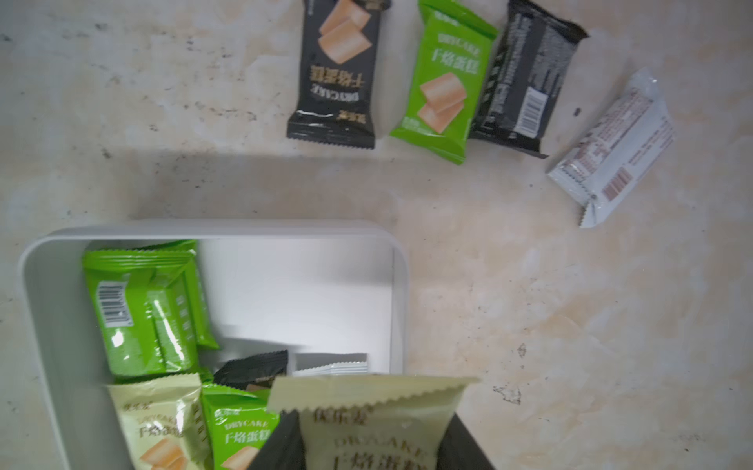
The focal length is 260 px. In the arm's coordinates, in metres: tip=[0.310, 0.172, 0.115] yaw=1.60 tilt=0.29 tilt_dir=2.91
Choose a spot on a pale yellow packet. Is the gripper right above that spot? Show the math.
Pale yellow packet: pixel (158, 407)
Spot straight below the gripper: (362, 293)
Error right in the picture: about -0.126 m
Error up in the picture: about -0.052 m
Picture right, in the arm's axes = (cos(yaw), sin(yaw)) = (cos(1.60), sin(1.60)) = (-0.029, 1.000)
Picture up, in the arm's axes = (-sin(yaw), cos(yaw)) = (-1.000, -0.029)
Move = error right * picture right + error up * picture up = -0.126 * (-0.029, 1.000) + (-0.052) * (-1.000, -0.029) = (0.056, -0.124) m
Goal = tip + move = (0.310, 0.172) + (0.056, -0.124) = (0.366, 0.048) m
Length of the move = sqrt(0.056^2 + (-0.124)^2) = 0.136 m
Lined up (within 0.02 m)? 0.136 >= 0.02, so no
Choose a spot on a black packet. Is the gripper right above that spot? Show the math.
Black packet: pixel (539, 41)
Spot straight below the gripper: (362, 293)
Error right in the picture: about 0.105 m
Error up in the picture: about 0.152 m
Picture right, in the arm's axes = (cos(yaw), sin(yaw)) = (cos(1.60), sin(1.60)) = (-0.029, 1.000)
Picture up, in the arm's axes = (-sin(yaw), cos(yaw)) = (-1.000, -0.029)
Move = error right * picture right + error up * picture up = 0.105 * (-0.029, 1.000) + 0.152 * (-1.000, -0.029) = (-0.155, 0.101) m
Goal = tip + move = (0.310, 0.172) + (-0.155, 0.101) = (0.155, 0.273) m
Length of the move = sqrt((-0.155)^2 + 0.101^2) = 0.185 m
Lined up (within 0.02 m)? 0.185 >= 0.02, so no
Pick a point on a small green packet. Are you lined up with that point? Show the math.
Small green packet: pixel (459, 36)
Spot straight below the gripper: (362, 293)
Error right in the picture: about 0.055 m
Error up in the picture: about 0.152 m
Picture right, in the arm's axes = (cos(yaw), sin(yaw)) = (cos(1.60), sin(1.60)) = (-0.029, 1.000)
Picture up, in the arm's axes = (-sin(yaw), cos(yaw)) = (-1.000, -0.029)
Move = error right * picture right + error up * picture up = 0.055 * (-0.029, 1.000) + 0.152 * (-1.000, -0.029) = (-0.154, 0.051) m
Goal = tip + move = (0.310, 0.172) + (-0.154, 0.051) = (0.156, 0.223) m
Length of the move = sqrt((-0.154)^2 + 0.051^2) = 0.162 m
Lined up (within 0.02 m)? 0.162 >= 0.02, so no
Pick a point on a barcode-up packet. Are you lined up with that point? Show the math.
Barcode-up packet: pixel (600, 170)
Spot straight below the gripper: (362, 293)
Error right in the picture: about 0.158 m
Error up in the picture: about 0.082 m
Picture right, in the arm's axes = (cos(yaw), sin(yaw)) = (cos(1.60), sin(1.60)) = (-0.029, 1.000)
Picture up, in the arm's axes = (-sin(yaw), cos(yaw)) = (-1.000, -0.029)
Move = error right * picture right + error up * picture up = 0.158 * (-0.029, 1.000) + 0.082 * (-1.000, -0.029) = (-0.087, 0.156) m
Goal = tip + move = (0.310, 0.172) + (-0.087, 0.156) = (0.223, 0.328) m
Length of the move = sqrt((-0.087)^2 + 0.156^2) = 0.179 m
Lined up (within 0.02 m)? 0.179 >= 0.02, so no
